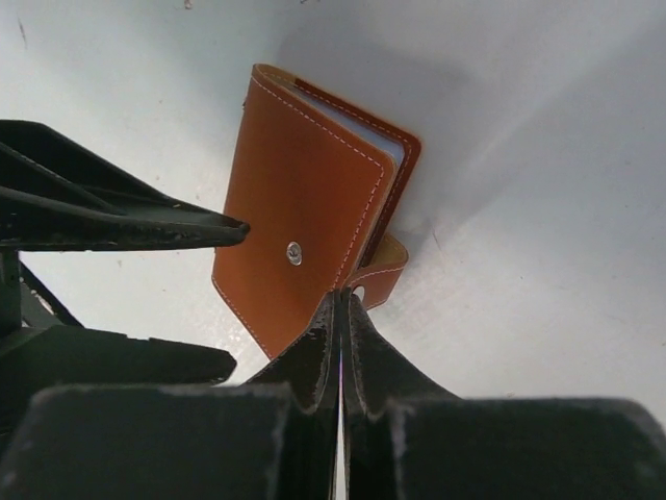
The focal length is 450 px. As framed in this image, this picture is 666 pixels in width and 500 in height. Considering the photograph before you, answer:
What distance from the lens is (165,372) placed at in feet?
0.469

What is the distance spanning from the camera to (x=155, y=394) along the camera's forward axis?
0.110 feet

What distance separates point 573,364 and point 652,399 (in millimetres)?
30

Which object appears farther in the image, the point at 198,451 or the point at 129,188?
the point at 129,188

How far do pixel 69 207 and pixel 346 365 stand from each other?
77 millimetres

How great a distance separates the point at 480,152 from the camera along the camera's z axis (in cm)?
15.9

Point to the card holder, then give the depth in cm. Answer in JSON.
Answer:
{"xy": [302, 198], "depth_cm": 16.3}

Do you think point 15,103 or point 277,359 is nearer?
point 277,359

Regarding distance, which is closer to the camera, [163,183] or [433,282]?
[433,282]

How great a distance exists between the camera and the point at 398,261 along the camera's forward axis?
0.591 feet

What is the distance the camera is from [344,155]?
0.146m

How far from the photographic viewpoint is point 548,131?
14.6cm

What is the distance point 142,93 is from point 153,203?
106 millimetres

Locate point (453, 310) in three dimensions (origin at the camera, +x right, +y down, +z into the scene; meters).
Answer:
(0.051, 0.026, 0.189)

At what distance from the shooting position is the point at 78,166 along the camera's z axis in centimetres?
14.1

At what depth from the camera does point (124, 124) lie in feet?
0.766

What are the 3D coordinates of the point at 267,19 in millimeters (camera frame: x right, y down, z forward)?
(-25, -90, 175)

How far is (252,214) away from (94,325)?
0.689 ft
